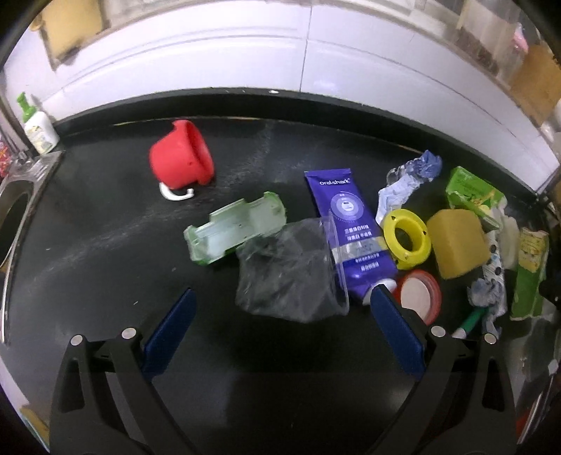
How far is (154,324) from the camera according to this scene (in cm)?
7.0

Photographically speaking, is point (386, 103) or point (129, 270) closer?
point (129, 270)

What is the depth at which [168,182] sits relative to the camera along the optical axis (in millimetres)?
171

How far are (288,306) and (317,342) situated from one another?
4.7cm

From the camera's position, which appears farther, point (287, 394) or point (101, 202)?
point (101, 202)

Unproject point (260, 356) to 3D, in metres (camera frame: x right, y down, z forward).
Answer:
(-0.016, 0.097, 0.140)

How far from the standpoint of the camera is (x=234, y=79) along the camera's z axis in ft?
0.735

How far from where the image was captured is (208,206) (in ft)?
0.641

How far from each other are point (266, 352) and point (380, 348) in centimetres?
9.4

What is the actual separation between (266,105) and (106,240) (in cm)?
24.5

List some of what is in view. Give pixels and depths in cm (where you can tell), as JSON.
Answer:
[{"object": "crumpled clear plastic cup", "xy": [290, 273]}, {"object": "red lid", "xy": [418, 294], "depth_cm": 15.9}, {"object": "black counter", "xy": [105, 266], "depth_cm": 15.8}, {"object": "purple tube", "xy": [347, 223], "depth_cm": 18.5}, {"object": "soap bottle", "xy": [36, 126]}, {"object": "red cup", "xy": [180, 158], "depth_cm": 15.7}]

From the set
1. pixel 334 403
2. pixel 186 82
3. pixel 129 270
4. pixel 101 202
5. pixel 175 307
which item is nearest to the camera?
pixel 175 307

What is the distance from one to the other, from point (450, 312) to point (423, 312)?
0.162 ft

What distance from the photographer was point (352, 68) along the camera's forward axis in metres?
0.193

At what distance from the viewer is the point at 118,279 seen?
0.155 m

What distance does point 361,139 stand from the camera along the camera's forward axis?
0.844ft

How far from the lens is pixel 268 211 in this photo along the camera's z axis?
0.166 metres

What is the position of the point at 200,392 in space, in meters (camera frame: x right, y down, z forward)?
(-0.062, 0.127, 0.121)
